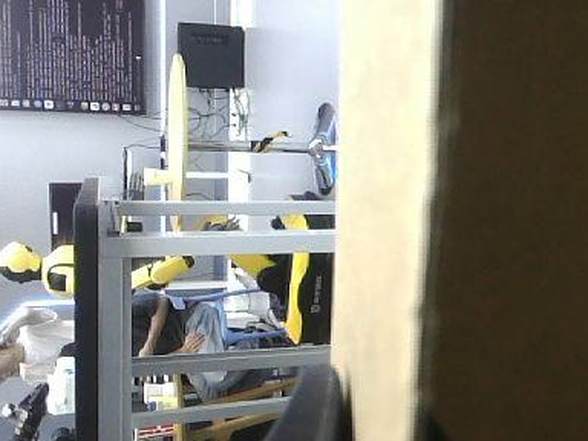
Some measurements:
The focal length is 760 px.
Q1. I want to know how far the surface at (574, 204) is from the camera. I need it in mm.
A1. 83

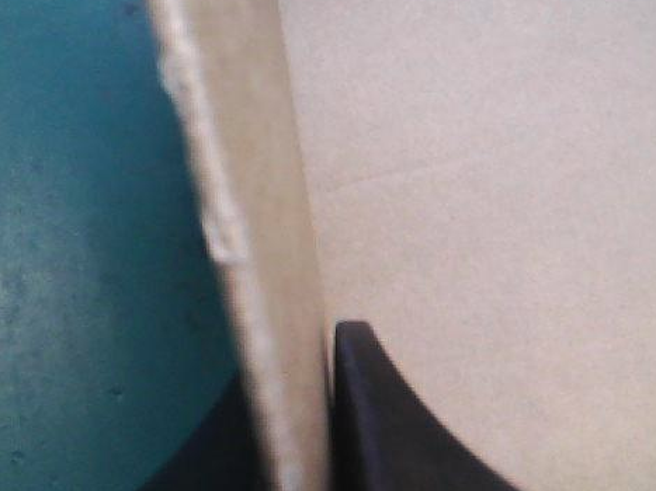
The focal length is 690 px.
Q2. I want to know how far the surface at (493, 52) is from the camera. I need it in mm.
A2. 143

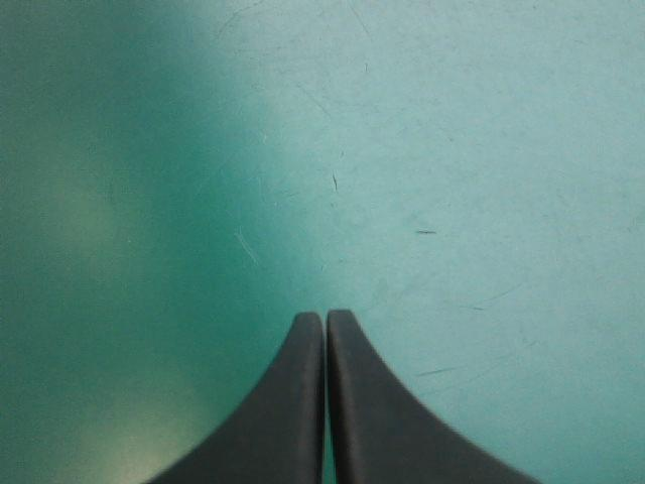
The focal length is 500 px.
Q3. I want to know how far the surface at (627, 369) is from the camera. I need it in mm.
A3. 201

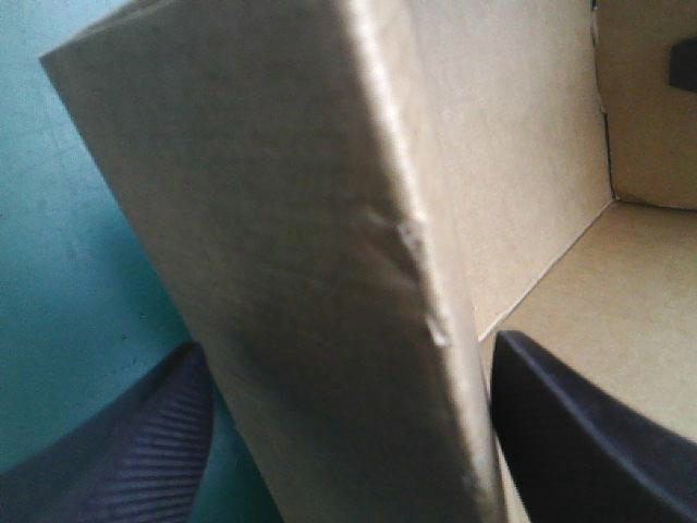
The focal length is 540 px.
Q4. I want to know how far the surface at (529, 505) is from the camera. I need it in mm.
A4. 100

